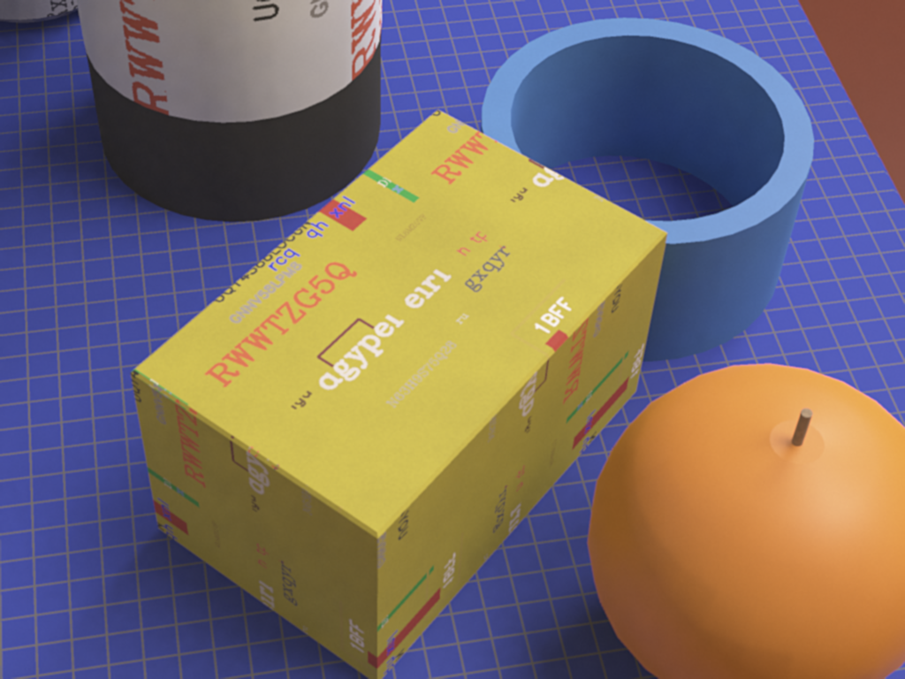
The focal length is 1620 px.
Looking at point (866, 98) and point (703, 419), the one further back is point (866, 98).
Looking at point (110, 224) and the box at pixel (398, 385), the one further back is point (110, 224).
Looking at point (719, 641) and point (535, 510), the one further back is point (535, 510).
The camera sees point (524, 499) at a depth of 41.0 centimeters.
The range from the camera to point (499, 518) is 40.1 centimeters.
